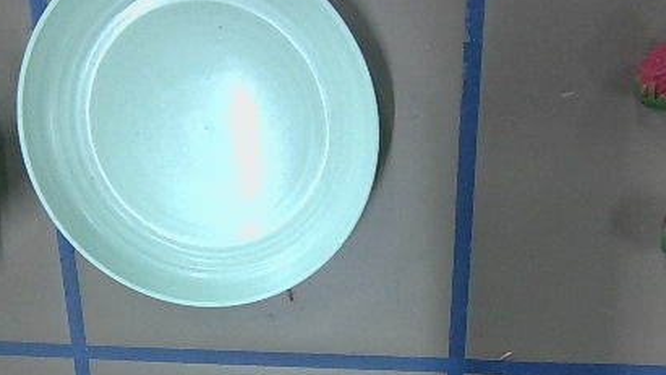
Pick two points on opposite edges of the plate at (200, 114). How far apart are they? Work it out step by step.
Actual size ≈ 19.3 cm
Edge pixels: (18, 120), (376, 120)
Size in the image = 376 - 18 = 358 px
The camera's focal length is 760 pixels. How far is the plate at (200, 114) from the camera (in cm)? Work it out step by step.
Depth = focal length · actual size / size in the image = 760 · 19.3 / 358 = 41.0 cm
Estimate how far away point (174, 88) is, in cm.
41.5
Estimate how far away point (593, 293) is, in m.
0.437
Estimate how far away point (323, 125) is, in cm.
41.2
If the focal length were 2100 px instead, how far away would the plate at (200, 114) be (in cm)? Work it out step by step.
Depth = focal length · actual size / size in the image = 2100 · 19.3 / 358 = 113.2 cm
